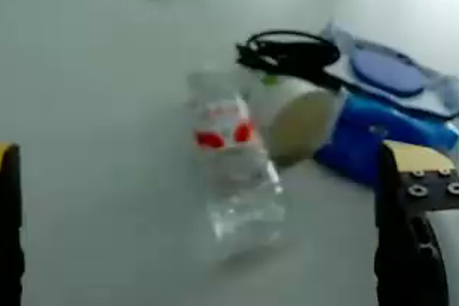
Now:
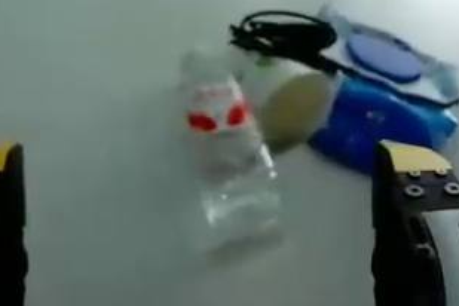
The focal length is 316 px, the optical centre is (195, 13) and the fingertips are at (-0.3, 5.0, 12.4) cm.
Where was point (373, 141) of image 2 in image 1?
[376, 147]
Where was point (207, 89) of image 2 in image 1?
[214, 107]
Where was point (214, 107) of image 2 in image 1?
[221, 125]
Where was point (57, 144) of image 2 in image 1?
[60, 156]
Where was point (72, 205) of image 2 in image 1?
[76, 216]
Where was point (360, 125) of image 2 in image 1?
[363, 140]
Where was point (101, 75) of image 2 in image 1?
[108, 91]
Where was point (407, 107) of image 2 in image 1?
[410, 121]
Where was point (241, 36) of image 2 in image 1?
[247, 55]
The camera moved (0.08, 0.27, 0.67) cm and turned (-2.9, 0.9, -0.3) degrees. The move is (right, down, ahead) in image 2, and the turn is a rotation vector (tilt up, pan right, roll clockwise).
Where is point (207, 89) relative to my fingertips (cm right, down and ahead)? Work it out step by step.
In image 1: (214, 107)
Lens distortion: small
Without the rotation = (214, 107) rotated by (2.9, -0.9, 0.3) degrees = (208, 90)
Parallax in x = 208 − 207 = 1 px, too small to triangulate
Depth by eye ≈ 23.7 cm
Right of the camera = (x − centre x) × depth ÷ focal length = (207 − 195) × 23.7 ÷ 316 = 0.9 cm
Down from the camera = (y − centre y) × depth ÷ focal length = (89 − 13) × 23.7 ÷ 316 = 5.7 cm
From the fingertips = (right, down, depth) − fingertips = (0.9, 5.7, 23.7) − (-0.3, 5.0, 12.4) = (1.2, 0.7, 11.3) cm
Between the fingers? no
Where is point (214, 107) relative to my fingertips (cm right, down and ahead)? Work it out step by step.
In image 1: (221, 125)
Lens distortion: small
Without the rotation = (221, 125) rotated by (2.9, -0.9, 0.3) degrees = (215, 107)
Parallax in x = 215 − 214 = 1 px, too small to triangulate
Depth by eye ≈ 22.1 cm
Right of the camera ≈ 1.4 cm
Down from the camera ≈ 6.8 cm
From the fingertips = (right, down, depth) − fingertips = (1.4, 6.8, 22.1) − (-0.3, 5.0, 12.4) = (1.7, 1.8, 9.7) cm
Between the fingers? no
